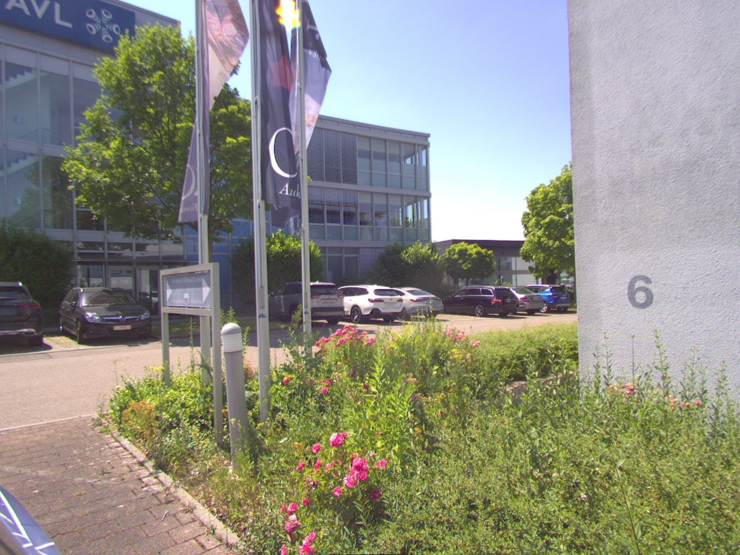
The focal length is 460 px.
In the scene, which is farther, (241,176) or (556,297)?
(556,297)

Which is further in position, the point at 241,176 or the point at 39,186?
the point at 39,186

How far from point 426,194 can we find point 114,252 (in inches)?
780

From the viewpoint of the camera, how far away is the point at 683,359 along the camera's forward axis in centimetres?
522

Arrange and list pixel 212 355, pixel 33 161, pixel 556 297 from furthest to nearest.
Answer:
1. pixel 556 297
2. pixel 33 161
3. pixel 212 355

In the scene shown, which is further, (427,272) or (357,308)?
(427,272)

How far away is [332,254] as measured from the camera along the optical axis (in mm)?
29023

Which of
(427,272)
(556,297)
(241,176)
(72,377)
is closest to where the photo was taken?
(72,377)

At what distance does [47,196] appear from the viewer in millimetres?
21260

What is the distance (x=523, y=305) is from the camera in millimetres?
23235

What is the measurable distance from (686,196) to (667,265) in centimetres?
77

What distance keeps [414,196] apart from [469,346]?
25.3 m

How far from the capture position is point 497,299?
21.9 meters

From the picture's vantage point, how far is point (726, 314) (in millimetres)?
4884

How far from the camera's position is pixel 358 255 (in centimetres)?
3001

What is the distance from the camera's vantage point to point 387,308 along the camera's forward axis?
1806 centimetres

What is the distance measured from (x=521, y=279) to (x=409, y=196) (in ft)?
117

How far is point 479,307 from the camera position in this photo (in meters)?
22.2

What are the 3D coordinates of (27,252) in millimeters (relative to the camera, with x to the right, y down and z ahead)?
(-12045, -867, 16353)

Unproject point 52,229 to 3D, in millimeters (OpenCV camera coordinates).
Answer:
(-14633, -2169, 21349)

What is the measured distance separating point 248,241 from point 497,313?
14132 millimetres

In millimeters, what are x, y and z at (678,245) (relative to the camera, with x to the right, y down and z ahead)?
(3515, -354, 5225)

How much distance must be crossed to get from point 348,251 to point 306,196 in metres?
4.40
